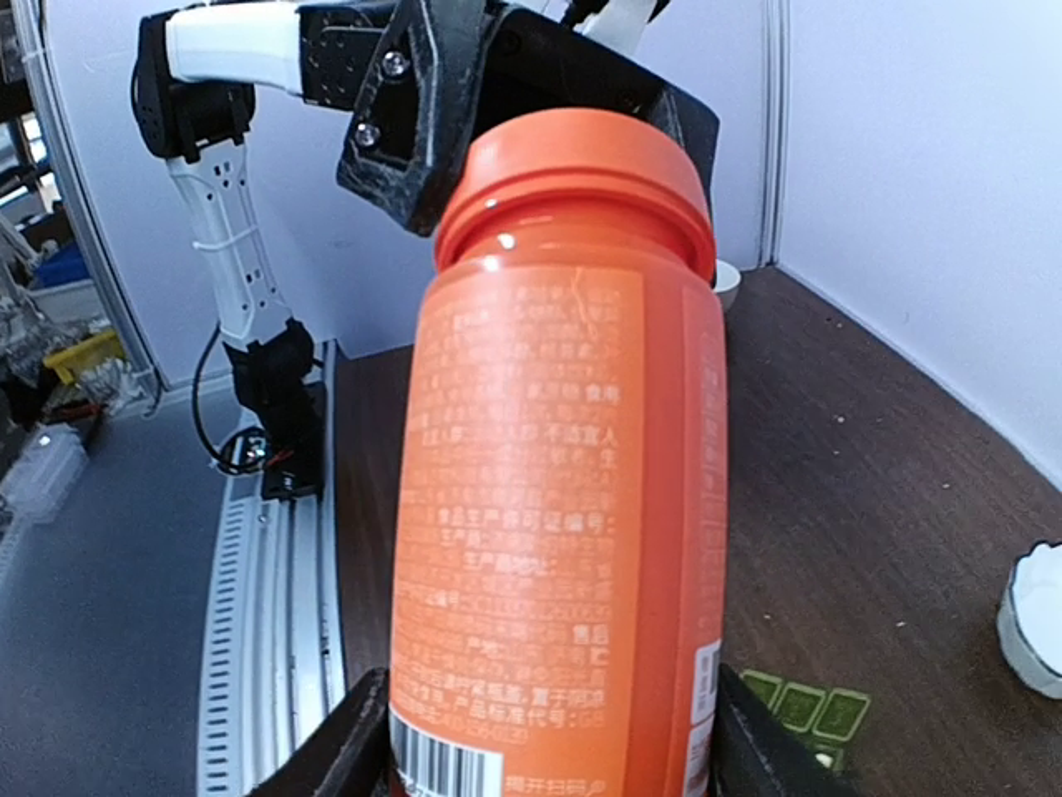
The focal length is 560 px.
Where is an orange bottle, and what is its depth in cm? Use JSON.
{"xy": [561, 552], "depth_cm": 6.4}
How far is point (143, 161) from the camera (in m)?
0.56
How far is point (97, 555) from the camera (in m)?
0.47
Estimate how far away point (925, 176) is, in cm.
54.2
